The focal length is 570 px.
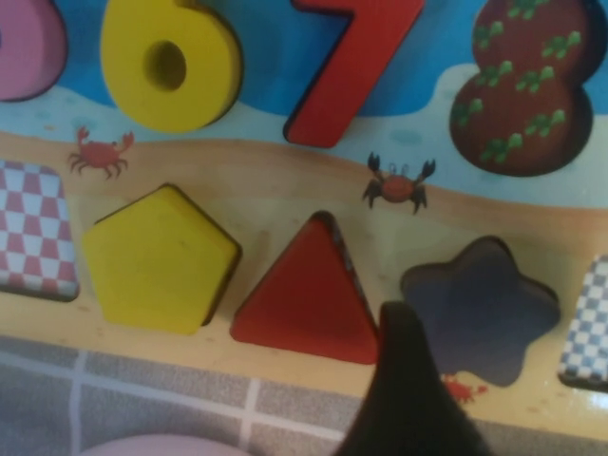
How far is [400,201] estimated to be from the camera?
136mm

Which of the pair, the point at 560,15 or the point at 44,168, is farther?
the point at 44,168

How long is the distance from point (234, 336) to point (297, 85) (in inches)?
2.49

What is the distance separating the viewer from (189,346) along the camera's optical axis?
0.154m

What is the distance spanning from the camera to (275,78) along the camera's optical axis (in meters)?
0.131

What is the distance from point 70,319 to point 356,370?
0.256 ft

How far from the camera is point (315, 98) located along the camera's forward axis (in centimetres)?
12.7

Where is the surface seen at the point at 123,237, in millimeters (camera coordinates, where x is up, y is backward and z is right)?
(-1, -140, -42)

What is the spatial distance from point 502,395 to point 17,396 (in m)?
0.136

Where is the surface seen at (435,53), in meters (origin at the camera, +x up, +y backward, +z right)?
(0.040, -0.127, 0.031)

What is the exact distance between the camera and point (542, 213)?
0.437ft

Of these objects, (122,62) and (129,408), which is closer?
(122,62)

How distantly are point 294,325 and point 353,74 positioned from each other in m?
0.061

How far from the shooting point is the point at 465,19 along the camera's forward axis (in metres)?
0.124

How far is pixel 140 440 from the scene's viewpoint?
16.2cm

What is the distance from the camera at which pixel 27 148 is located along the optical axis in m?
0.145

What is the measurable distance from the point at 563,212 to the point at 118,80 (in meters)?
0.105

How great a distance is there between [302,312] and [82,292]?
0.060m

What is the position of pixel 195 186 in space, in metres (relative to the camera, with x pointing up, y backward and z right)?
(0.012, -0.141, -0.025)

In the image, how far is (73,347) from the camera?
159 mm
